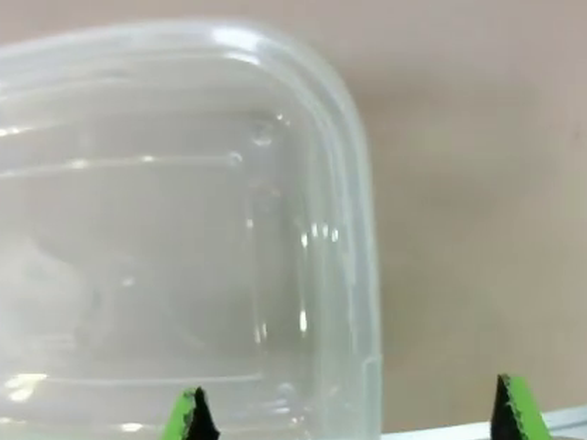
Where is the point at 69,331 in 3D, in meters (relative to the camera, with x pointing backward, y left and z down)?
(-0.245, 0.118, 0.055)

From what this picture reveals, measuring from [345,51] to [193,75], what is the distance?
0.063 meters

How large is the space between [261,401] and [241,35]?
174 millimetres

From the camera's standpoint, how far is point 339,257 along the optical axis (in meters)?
0.224

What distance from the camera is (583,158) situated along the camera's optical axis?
0.664 feet

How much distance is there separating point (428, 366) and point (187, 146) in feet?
0.501

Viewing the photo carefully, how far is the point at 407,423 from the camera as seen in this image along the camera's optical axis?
0.247 m

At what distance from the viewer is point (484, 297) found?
0.736ft

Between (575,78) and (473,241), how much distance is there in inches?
3.43

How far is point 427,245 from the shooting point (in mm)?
220

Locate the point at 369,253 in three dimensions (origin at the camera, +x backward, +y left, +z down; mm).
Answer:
(-220, -33, 14)

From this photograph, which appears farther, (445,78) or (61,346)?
(61,346)

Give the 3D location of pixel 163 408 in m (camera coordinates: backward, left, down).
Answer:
(-0.255, 0.071, 0.099)

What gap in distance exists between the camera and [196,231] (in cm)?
22.6

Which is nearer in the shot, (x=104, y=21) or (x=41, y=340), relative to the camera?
(x=104, y=21)

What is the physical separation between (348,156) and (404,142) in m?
0.024

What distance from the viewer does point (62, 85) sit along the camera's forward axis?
21.1 centimetres

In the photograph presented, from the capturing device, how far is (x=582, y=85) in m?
0.194

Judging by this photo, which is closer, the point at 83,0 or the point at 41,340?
the point at 83,0

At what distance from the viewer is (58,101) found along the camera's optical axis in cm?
21.3

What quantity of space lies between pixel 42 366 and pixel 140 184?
123mm
